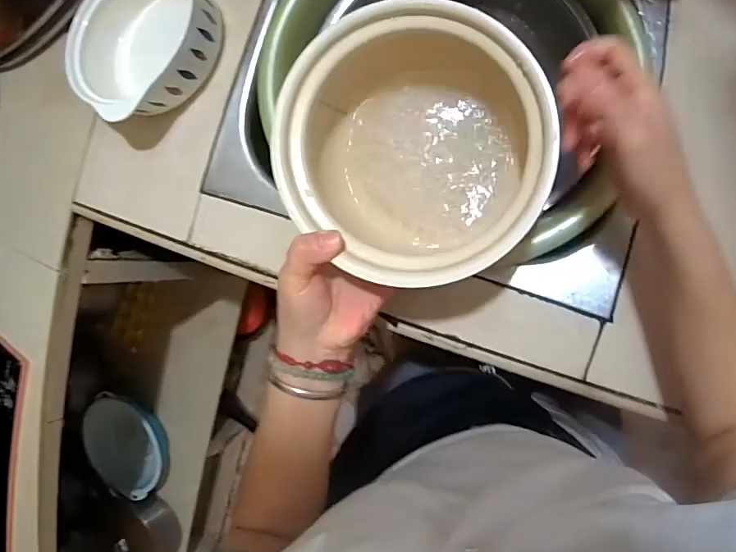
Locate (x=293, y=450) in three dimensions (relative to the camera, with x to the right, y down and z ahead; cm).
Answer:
(-5.5, 13.5, 36.9)

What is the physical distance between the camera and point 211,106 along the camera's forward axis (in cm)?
49.4

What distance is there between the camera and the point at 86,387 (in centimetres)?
125.3

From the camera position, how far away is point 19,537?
607mm

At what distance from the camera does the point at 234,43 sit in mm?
484

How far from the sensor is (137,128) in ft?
1.707

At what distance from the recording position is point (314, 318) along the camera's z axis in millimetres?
340

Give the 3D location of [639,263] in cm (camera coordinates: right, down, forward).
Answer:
(23.9, -0.9, 39.6)

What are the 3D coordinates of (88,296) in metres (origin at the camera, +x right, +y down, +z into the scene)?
(-0.724, 0.061, 1.168)

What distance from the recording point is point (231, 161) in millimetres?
500

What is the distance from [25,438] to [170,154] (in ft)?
1.561

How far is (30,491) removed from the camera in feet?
1.955

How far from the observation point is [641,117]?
242mm
